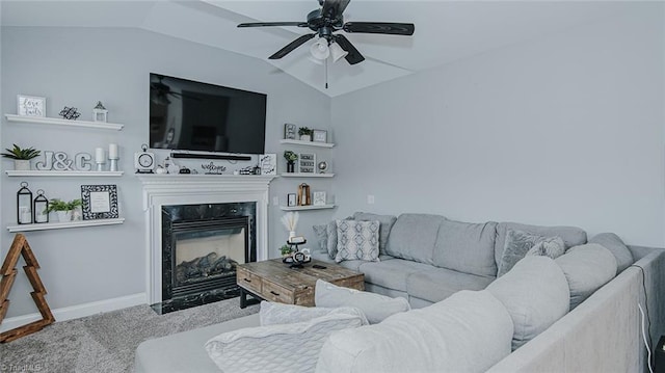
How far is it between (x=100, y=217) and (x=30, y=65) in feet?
4.79

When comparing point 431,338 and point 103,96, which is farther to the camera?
point 103,96

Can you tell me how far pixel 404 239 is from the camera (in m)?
3.95

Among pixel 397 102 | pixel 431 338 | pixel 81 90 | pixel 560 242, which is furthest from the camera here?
pixel 397 102

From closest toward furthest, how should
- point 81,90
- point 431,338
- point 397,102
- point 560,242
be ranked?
point 431,338 < point 560,242 < point 81,90 < point 397,102

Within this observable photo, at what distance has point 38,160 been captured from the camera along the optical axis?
327cm

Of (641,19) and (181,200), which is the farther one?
(181,200)

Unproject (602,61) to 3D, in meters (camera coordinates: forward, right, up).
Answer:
(2.94, 2.18, 1.01)

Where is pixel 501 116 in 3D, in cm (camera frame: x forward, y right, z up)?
(356, 165, 68)

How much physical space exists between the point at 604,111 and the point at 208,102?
386 centimetres

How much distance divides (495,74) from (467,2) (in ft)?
3.40

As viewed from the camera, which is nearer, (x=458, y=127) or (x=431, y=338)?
(x=431, y=338)

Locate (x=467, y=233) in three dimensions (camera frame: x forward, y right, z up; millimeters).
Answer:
(3494, 1292, -449)

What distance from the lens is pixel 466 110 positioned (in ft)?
12.6

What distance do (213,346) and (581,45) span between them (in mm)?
3539

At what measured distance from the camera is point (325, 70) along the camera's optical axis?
4.81 m

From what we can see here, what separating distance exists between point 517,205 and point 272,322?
2.92m

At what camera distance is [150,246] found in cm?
384

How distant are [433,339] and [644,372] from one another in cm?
218

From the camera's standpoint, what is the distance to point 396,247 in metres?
4.00

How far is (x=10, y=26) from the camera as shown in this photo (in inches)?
123

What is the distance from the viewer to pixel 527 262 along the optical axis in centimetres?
155

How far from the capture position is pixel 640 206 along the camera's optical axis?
275cm
